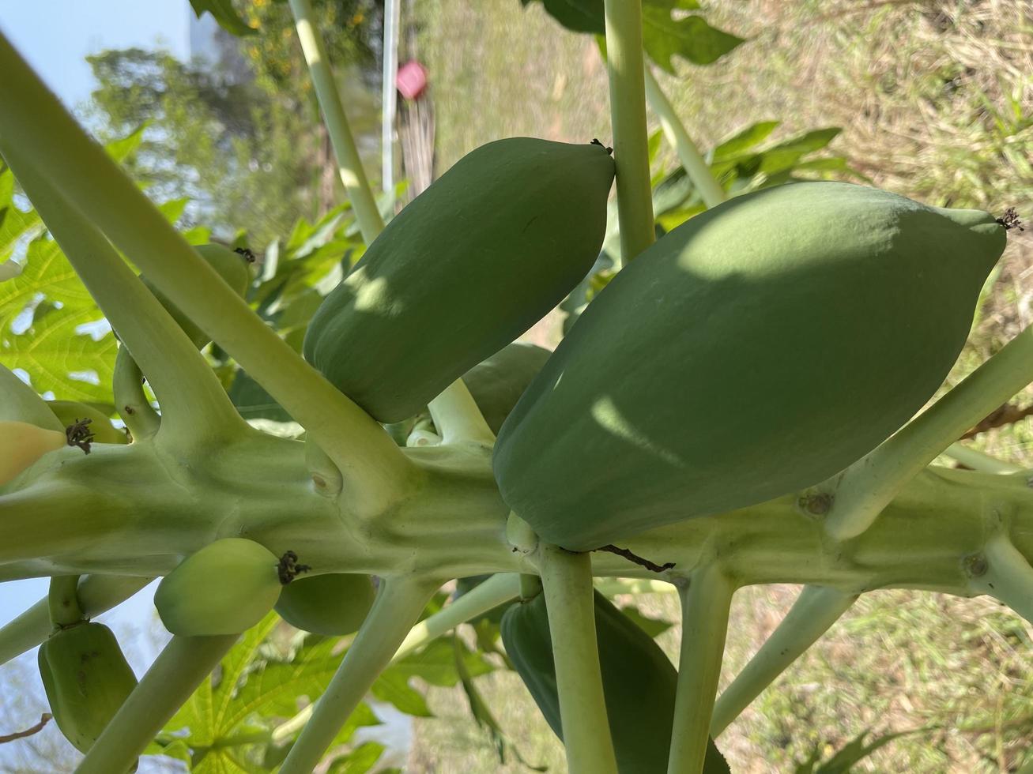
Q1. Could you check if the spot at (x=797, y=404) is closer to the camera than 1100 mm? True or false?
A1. true

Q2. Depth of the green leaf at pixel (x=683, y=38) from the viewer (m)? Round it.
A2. 0.89 m

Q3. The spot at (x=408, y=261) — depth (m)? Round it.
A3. 0.60 m

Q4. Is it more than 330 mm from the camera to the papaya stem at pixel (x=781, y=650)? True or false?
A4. true

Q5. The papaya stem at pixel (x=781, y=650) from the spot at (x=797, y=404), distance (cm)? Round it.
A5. 25 cm

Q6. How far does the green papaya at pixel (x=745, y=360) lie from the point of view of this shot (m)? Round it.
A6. 0.53 m

